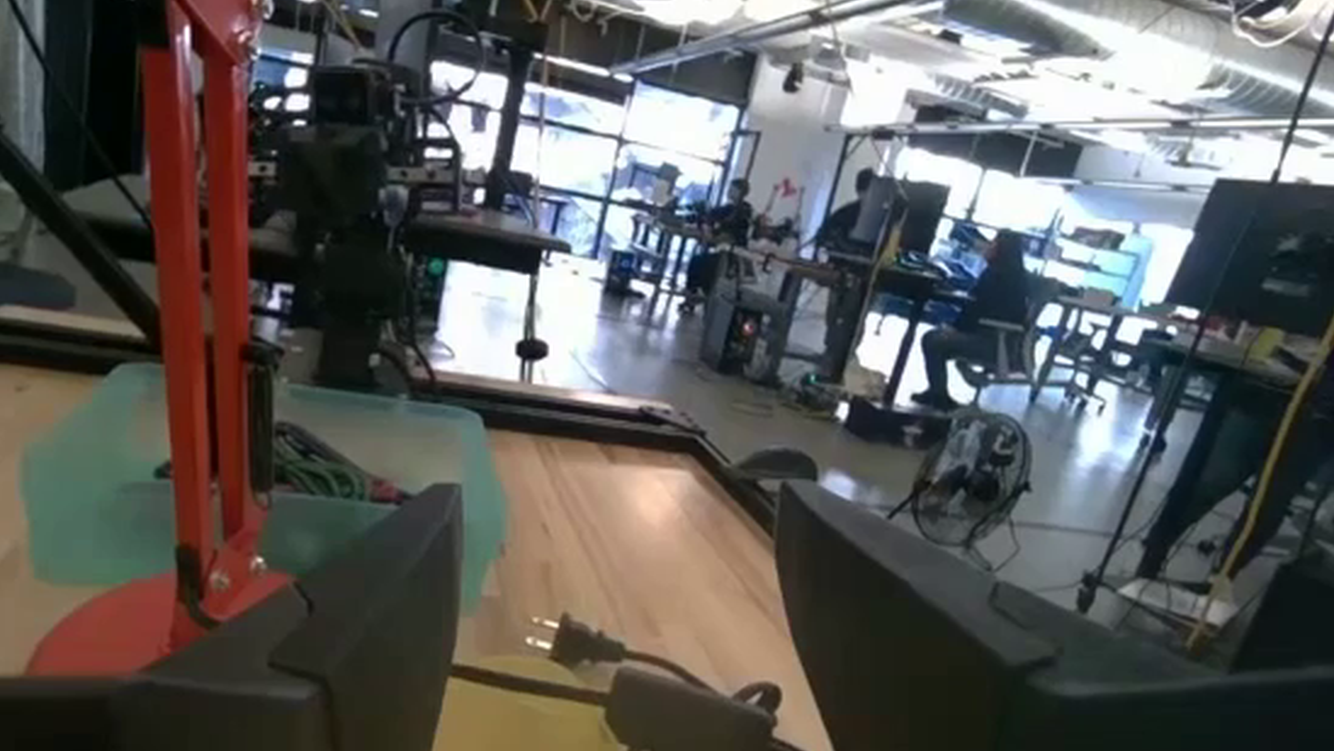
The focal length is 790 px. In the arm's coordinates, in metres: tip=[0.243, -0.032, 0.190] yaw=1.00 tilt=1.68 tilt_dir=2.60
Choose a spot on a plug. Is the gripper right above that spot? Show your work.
Plug: pixel (584, 645)
Spot straight below the gripper: below the picture
Error right in the picture: about 0.050 m
Error up in the picture: about 0.277 m
Picture right, in the arm's axes = (cos(yaw), sin(yaw)) = (cos(1.00), sin(1.00)) = (0.540, 0.841)
Picture up, in the arm's axes = (-sin(yaw), cos(yaw)) = (-0.841, 0.540)
Move = error right * picture right + error up * picture up = 0.050 * (0.540, 0.841) + 0.277 * (-0.841, 0.540) = (-0.206, 0.192) m
Goal = tip + move = (0.243, -0.032) + (-0.206, 0.192) = (0.037, 0.160) m
Distance to move = sqrt((-0.206)^2 + 0.192^2) = 0.282 m
Lined up (within 0.02 m)? 0.282 >= 0.02, so no
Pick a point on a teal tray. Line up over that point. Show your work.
Teal tray: pixel (98, 499)
Spot straight below the gripper: below the picture
Error right in the picture: about -0.206 m
Error up in the picture: about 0.259 m
Picture right, in the arm's axes = (cos(yaw), sin(yaw)) = (cos(1.00), sin(1.00)) = (0.540, 0.841)
Picture up, in the arm's axes = (-sin(yaw), cos(yaw)) = (-0.841, 0.540)
Move = error right * picture right + error up * picture up = -0.206 * (0.540, 0.841) + 0.259 * (-0.841, 0.540) = (-0.329, -0.033) m
Goal = tip + move = (0.243, -0.032) + (-0.329, -0.033) = (-0.086, -0.065) m
Distance to move = sqrt((-0.329)^2 + (-0.033)^2) = 0.331 m
Lined up before the move (within 0.02 m)? 0.331 >= 0.02, so no
